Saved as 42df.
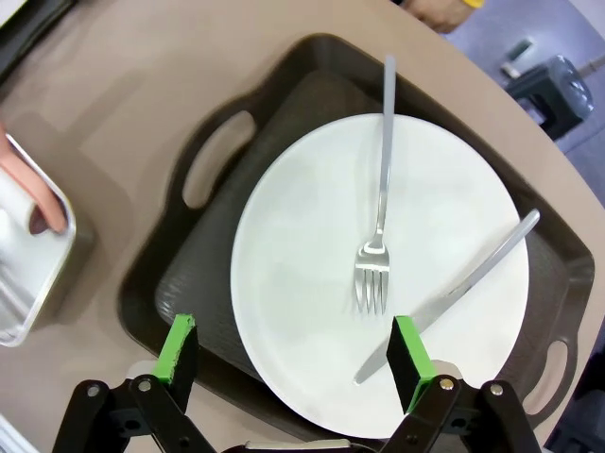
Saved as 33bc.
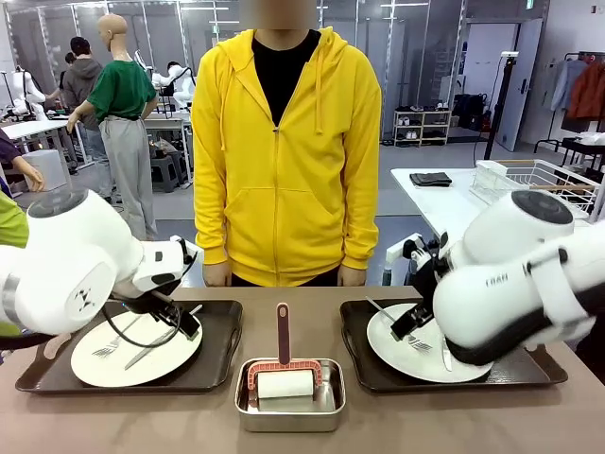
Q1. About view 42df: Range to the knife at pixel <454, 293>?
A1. Roughly 27.2 centimeters

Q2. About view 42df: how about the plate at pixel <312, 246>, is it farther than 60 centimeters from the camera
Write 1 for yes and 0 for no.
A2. 0

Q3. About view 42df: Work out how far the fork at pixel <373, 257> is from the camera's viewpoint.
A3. Roughly 26.6 centimeters

